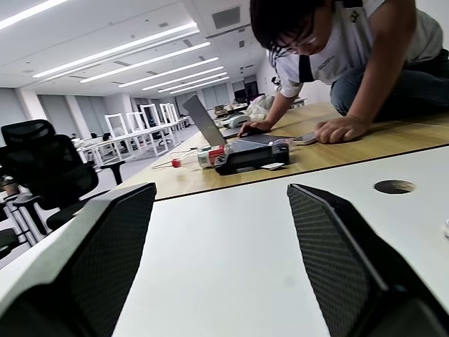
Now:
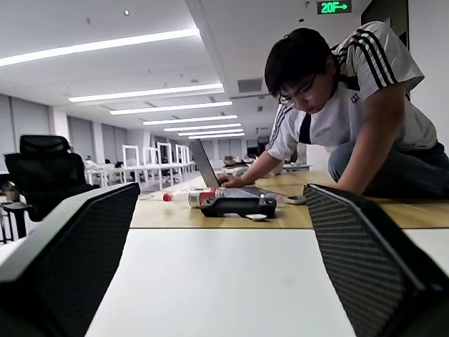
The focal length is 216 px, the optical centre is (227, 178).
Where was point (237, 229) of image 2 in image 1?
[256, 182]
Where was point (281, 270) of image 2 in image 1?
hidden
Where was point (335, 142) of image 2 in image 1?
[338, 72]
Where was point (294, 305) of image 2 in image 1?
hidden
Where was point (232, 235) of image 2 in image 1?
[256, 189]
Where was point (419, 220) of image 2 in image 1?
[436, 138]
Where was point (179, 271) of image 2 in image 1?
[219, 233]
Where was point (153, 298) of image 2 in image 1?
[206, 262]
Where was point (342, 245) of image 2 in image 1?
on the gripper
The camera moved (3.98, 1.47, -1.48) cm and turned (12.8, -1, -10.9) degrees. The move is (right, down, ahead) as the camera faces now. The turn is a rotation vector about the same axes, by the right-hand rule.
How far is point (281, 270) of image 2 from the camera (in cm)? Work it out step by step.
Match in image 1: hidden, so can't triangulate
Depth: about 29.0 cm
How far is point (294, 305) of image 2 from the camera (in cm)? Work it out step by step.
Match in image 1: hidden, so can't triangulate
Depth: about 22.2 cm
